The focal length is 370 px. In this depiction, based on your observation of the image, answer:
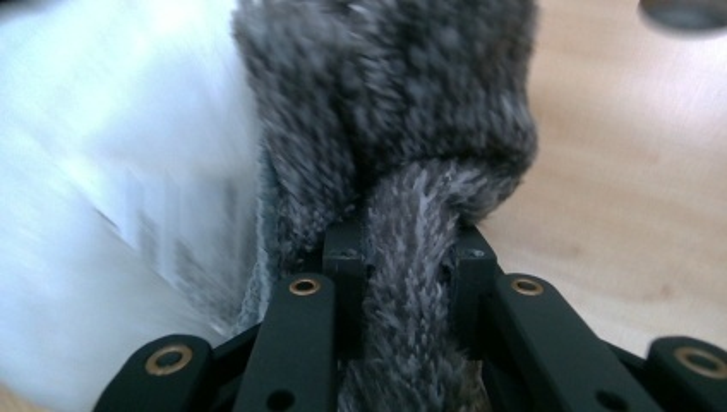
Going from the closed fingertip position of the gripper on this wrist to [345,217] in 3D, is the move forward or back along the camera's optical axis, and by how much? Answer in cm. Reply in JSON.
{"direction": "back", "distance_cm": 2.2}

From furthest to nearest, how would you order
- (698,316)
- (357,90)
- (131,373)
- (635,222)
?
(635,222), (698,316), (357,90), (131,373)

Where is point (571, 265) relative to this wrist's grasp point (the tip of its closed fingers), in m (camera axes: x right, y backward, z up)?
(0.080, -0.044, -0.019)

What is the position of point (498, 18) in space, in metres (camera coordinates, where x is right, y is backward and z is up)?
(0.028, -0.076, 0.038)

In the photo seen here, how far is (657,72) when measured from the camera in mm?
189

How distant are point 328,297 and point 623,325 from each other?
5.23 inches

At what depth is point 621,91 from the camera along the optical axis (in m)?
0.189

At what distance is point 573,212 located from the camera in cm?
16.7

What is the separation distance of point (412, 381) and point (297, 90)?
65 millimetres

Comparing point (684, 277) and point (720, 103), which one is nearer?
point (684, 277)

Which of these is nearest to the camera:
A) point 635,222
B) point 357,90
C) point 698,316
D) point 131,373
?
point 131,373

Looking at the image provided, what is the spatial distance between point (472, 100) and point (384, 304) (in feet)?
0.157

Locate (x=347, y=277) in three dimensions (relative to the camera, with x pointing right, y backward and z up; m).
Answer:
(-0.003, -0.076, -0.015)

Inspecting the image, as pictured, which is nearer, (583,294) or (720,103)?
(583,294)

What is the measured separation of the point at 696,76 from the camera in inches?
7.20

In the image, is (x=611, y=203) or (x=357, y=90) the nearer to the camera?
(x=357, y=90)

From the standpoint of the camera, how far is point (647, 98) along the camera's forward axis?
0.603 feet

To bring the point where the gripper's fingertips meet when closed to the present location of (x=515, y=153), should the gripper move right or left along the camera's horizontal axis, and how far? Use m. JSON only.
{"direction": "right", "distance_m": 0.027}

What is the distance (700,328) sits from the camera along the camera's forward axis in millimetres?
136

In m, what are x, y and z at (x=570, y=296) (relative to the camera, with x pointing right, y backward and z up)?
(0.085, -0.152, -0.037)

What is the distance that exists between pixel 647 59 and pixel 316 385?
0.236 m

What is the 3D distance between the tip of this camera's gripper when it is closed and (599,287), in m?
0.099

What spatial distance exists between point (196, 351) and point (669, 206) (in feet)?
0.615

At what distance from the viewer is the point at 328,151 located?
3.36 inches

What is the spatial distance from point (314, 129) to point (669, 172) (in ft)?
0.551

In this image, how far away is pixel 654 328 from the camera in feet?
0.456

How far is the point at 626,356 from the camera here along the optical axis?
0.209 ft
